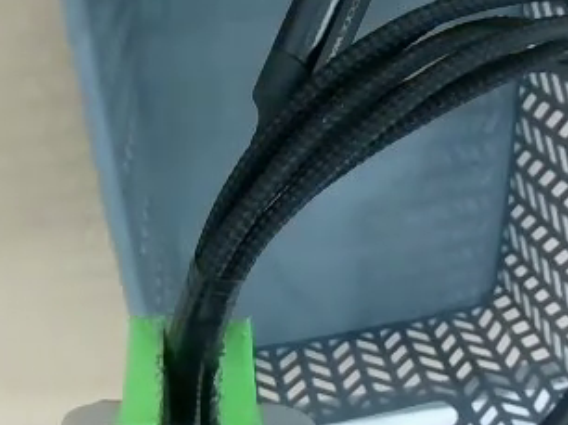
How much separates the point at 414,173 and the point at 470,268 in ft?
0.274

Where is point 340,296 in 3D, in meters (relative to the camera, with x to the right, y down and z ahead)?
(0.035, 0.051, 0.412)

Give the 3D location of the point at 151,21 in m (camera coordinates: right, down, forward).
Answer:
(-0.063, -0.091, 0.307)

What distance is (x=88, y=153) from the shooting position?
338 millimetres

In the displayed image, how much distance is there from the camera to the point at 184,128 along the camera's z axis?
0.338m

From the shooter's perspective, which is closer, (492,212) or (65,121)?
(65,121)

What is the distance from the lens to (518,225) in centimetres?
38.7

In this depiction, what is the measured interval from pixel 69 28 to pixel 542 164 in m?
0.268

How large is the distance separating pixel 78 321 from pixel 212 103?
6.25 inches

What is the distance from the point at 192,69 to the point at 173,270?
109 millimetres

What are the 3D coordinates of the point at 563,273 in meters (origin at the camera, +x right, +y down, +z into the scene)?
(0.153, 0.035, 0.348)

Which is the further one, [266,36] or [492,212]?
[492,212]

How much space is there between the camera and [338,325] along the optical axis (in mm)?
422

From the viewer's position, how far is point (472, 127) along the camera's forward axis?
368 mm

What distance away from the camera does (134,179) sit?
0.830ft

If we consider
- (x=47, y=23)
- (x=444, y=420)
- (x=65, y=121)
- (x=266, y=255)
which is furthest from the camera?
(x=266, y=255)

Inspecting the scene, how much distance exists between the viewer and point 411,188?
0.382 metres

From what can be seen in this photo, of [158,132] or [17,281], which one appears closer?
[158,132]

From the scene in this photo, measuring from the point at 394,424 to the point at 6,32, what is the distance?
0.289 m

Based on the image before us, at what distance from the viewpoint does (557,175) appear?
0.339m

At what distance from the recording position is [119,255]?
220 mm

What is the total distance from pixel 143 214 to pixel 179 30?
0.313ft

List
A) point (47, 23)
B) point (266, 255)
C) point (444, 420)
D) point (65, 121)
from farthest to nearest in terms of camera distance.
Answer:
point (266, 255), point (444, 420), point (65, 121), point (47, 23)
